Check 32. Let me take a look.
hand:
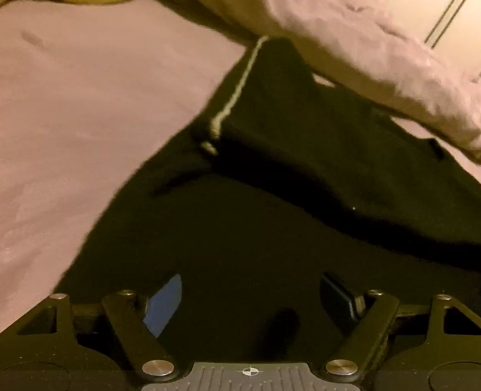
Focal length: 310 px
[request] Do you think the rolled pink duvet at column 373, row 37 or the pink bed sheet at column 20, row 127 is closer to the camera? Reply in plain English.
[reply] Should be the pink bed sheet.
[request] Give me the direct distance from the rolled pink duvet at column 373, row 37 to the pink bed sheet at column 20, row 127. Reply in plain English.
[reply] About 21 inches.
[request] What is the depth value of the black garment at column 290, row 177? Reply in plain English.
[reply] The camera is 9 inches from the black garment at column 290, row 177.
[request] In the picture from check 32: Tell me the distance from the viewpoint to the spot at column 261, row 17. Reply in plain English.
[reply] Close to 16 inches.
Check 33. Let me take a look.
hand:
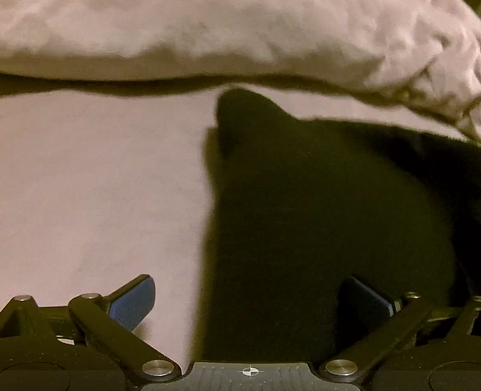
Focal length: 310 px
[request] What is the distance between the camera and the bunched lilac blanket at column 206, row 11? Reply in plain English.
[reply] That's 11 inches.
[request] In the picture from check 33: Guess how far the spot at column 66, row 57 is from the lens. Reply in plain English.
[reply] Its depth is about 10 inches.
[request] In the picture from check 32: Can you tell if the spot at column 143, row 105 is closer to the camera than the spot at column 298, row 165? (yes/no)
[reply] No.
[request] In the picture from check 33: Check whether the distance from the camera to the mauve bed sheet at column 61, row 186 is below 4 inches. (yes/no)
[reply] No.
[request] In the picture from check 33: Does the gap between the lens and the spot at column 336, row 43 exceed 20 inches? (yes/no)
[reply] No.
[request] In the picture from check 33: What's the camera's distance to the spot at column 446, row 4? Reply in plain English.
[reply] Around 19 inches.
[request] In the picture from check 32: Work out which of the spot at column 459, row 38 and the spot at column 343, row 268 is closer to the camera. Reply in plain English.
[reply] The spot at column 343, row 268.
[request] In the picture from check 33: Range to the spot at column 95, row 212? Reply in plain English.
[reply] The depth is 9 inches.
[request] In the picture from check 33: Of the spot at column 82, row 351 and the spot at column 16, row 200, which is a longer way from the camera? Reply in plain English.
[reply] It would be the spot at column 16, row 200.
